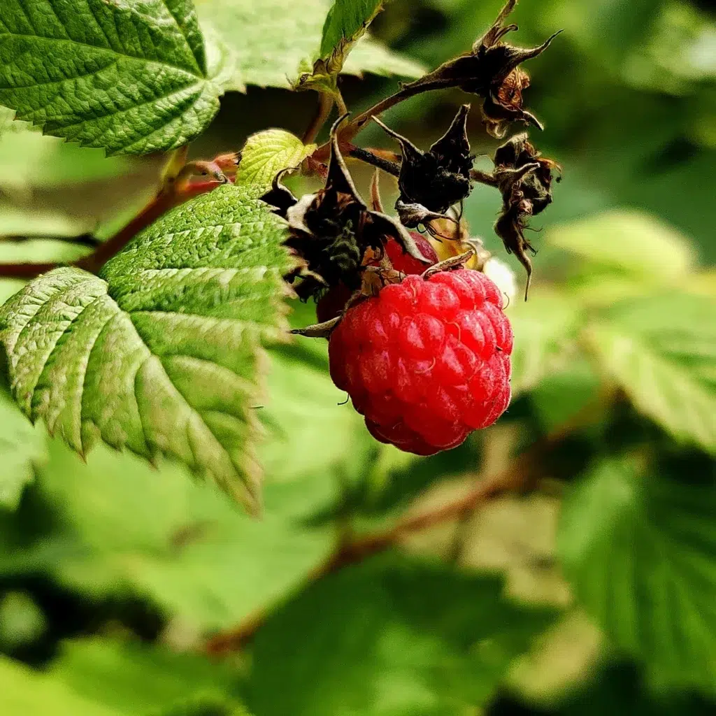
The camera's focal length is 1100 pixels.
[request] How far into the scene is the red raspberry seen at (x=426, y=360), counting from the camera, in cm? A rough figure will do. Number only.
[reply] 11
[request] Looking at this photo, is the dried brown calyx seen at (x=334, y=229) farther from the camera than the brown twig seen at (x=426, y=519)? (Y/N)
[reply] N
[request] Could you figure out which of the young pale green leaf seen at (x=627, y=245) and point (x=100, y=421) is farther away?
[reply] young pale green leaf seen at (x=627, y=245)
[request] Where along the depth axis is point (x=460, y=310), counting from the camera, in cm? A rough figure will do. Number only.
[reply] 11
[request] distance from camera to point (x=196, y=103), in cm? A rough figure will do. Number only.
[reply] 11
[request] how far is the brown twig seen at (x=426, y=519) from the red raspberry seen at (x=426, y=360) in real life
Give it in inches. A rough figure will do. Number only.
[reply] 3
